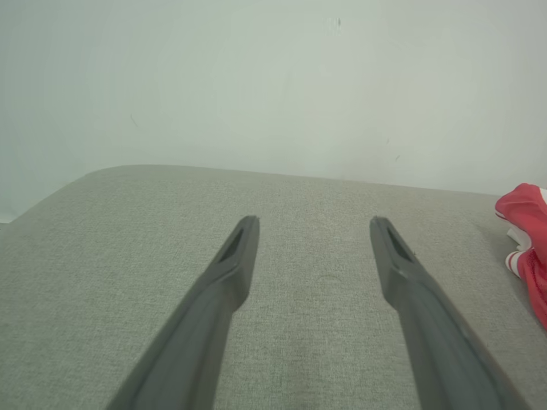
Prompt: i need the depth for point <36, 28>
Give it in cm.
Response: 53.8 centimetres

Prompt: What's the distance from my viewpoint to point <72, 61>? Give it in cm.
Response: 56.3 centimetres

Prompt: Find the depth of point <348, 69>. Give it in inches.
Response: 21.0 inches

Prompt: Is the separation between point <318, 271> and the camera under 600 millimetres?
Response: Yes

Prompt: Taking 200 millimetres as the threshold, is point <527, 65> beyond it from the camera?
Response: Yes

